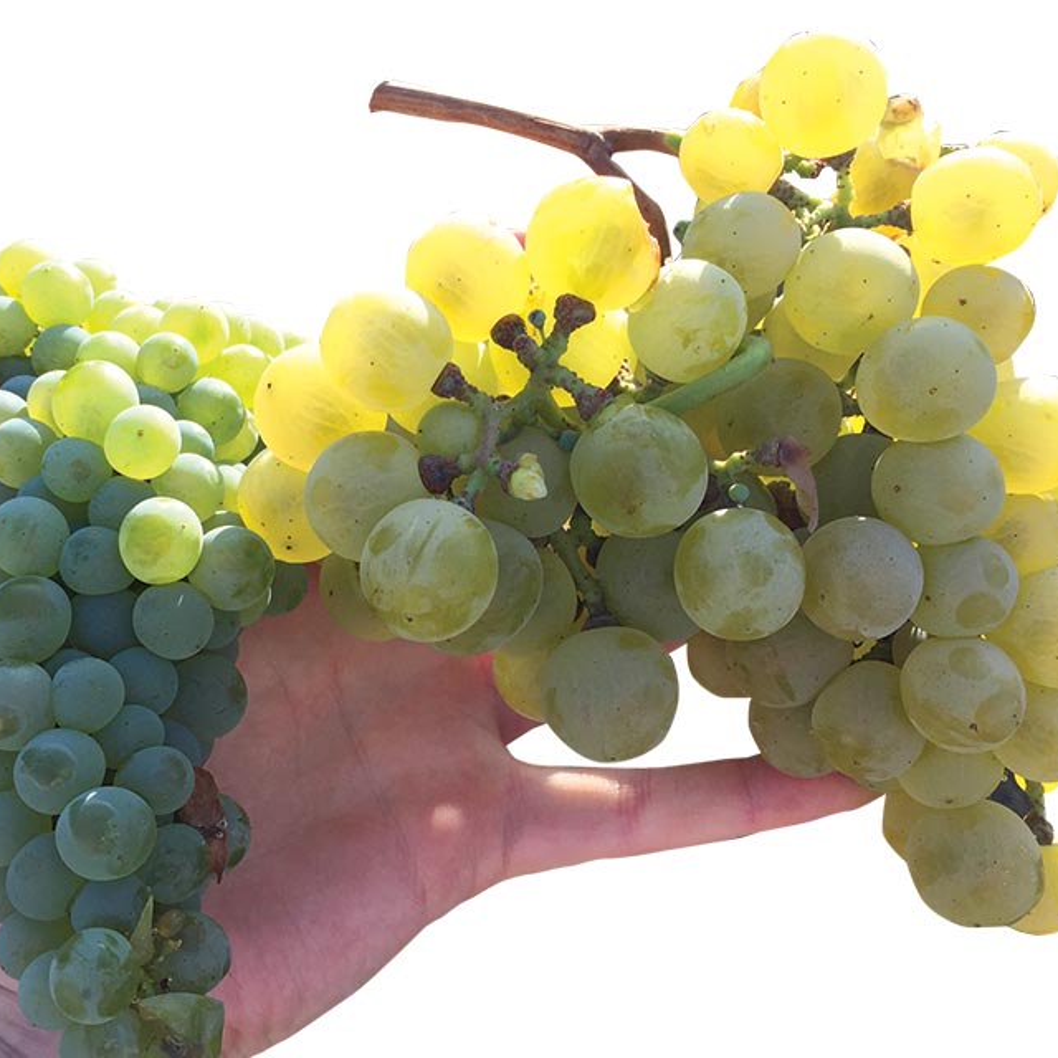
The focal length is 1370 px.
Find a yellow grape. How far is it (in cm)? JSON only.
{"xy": [592, 243], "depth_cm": 19.8}
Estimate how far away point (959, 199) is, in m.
0.209
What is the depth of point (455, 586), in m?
0.180
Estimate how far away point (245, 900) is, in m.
0.260
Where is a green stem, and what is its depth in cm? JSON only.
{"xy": [718, 377], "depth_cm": 20.0}
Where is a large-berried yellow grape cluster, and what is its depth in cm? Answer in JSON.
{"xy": [752, 478], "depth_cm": 21.1}
